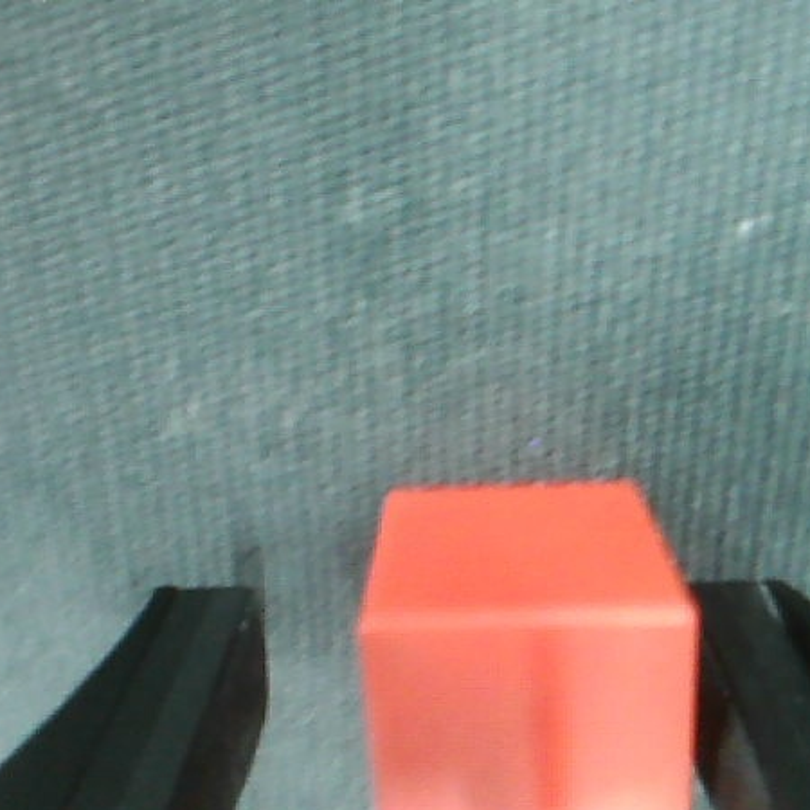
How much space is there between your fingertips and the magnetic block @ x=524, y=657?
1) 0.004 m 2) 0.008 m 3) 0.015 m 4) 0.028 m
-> 4)
